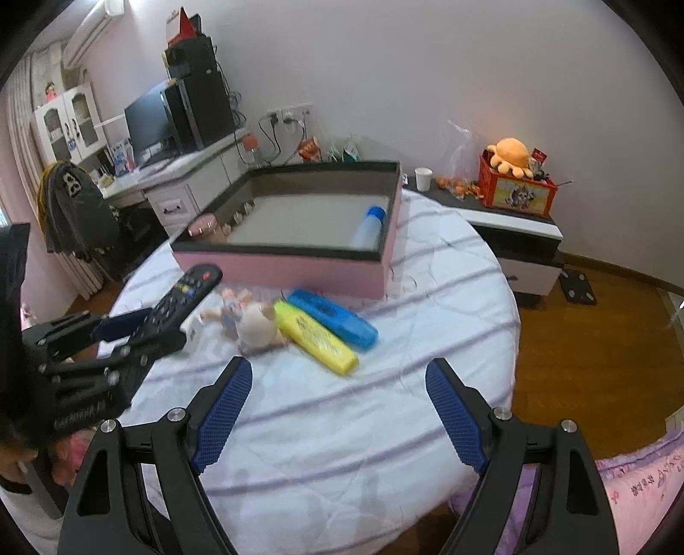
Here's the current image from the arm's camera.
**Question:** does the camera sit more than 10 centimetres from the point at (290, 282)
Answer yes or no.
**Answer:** yes

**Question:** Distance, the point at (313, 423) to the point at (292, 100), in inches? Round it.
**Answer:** 51 inches

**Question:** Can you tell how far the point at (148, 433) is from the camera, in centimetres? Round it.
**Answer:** 6 centimetres

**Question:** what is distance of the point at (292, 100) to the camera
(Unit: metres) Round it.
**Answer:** 0.99 metres

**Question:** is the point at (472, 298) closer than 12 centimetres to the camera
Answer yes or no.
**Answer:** no

